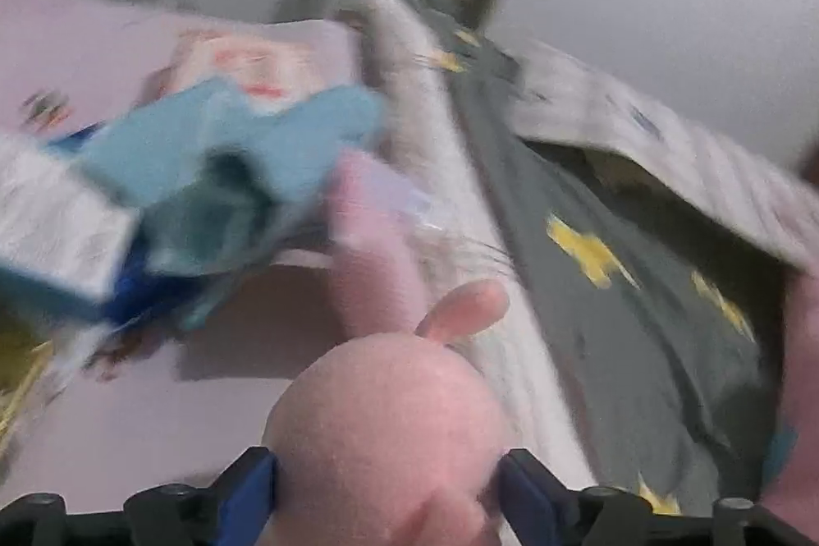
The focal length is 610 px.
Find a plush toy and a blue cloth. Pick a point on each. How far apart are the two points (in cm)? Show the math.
Plush toy: at (386, 441), depth ≈ 11.8 cm
Blue cloth: at (222, 181), depth ≈ 22.7 cm
Difference across the image ≈ 10.0 cm
Depth difference = 22.7 - 11.8 = 10.9 cm
Total distance = √(difference across the image² + depth difference²) = √(10.0² + 10.9²) = 14.8 cm
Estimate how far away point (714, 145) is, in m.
0.693
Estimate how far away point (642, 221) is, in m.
0.539
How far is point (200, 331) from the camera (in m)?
0.290
